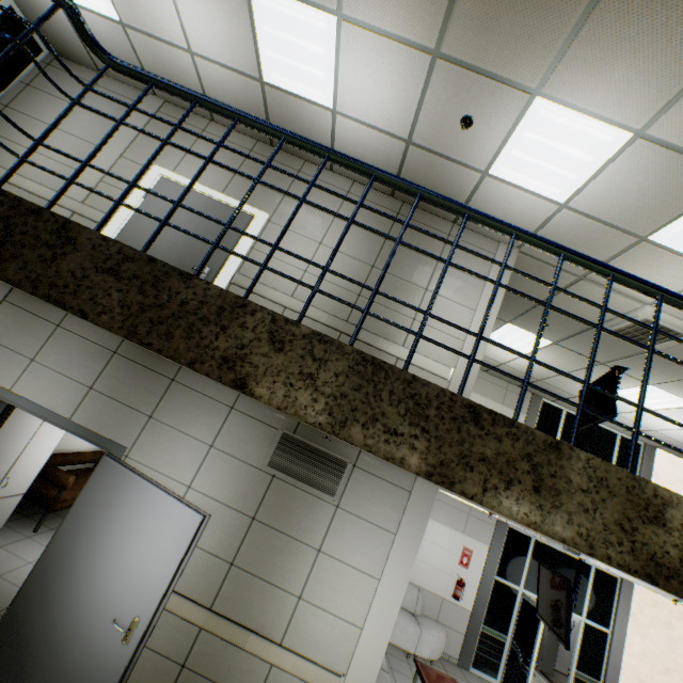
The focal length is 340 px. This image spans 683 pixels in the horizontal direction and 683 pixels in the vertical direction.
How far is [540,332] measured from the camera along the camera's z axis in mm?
1526

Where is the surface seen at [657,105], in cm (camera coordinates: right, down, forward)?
(267, -199, 288)

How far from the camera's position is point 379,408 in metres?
1.14

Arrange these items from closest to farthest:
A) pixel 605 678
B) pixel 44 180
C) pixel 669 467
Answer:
pixel 44 180 → pixel 605 678 → pixel 669 467

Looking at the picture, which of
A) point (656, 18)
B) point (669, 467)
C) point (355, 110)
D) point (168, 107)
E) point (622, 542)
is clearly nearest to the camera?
point (622, 542)

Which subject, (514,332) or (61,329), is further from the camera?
(514,332)

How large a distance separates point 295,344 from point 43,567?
4333 millimetres

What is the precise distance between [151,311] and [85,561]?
3.73 metres

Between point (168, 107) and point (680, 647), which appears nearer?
point (168, 107)

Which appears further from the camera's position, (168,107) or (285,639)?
(168,107)

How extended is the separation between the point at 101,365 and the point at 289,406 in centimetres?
413

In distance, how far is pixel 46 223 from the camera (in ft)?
4.06

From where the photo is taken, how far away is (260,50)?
393 cm

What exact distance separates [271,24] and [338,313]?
3211 mm

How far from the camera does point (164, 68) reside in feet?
15.6

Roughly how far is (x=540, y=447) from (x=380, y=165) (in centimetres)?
451

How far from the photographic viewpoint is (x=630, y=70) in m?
2.76

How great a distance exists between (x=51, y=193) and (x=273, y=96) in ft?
11.0

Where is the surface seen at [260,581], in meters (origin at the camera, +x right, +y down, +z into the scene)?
(-0.87, 2.58, 3.68)

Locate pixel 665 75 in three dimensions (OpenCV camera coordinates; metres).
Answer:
(2.56, -2.10, 2.70)

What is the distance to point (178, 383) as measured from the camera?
165 inches

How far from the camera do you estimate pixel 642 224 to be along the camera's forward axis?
3.87 m

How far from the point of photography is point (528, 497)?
109cm
